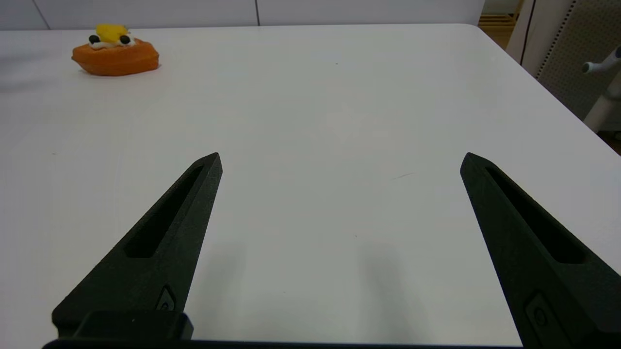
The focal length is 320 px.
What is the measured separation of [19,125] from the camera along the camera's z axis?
1.210 ft

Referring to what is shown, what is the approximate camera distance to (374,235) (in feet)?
0.79

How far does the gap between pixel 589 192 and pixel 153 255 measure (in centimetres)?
35.8

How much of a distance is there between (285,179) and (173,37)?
17.15 inches

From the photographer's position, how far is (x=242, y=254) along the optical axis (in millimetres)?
234

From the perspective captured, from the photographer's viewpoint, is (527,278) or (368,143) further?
(368,143)

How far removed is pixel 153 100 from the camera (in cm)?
39.7

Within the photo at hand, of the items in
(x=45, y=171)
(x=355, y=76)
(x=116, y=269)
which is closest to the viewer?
(x=116, y=269)

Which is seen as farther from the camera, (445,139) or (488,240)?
(445,139)

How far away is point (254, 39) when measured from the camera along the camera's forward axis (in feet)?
1.75

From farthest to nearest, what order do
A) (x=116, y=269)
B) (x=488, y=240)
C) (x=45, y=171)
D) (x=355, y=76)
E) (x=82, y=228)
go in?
1. (x=355, y=76)
2. (x=45, y=171)
3. (x=82, y=228)
4. (x=488, y=240)
5. (x=116, y=269)

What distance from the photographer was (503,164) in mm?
293

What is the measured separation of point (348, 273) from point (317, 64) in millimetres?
334

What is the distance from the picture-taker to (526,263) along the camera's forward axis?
0.09m

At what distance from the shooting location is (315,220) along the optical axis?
25.3cm

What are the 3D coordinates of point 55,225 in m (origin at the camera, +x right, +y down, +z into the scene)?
(-0.196, 0.034, 0.258)

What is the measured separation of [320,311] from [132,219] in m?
0.17

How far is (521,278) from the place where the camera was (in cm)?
9.4

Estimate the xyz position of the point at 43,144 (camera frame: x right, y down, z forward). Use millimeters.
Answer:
(-271, -47, 339)

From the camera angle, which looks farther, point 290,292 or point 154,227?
point 290,292

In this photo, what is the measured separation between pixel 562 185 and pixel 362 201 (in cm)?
19.0

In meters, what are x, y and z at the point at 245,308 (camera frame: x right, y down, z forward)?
(-0.024, 0.082, 0.205)

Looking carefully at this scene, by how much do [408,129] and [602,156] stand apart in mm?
191
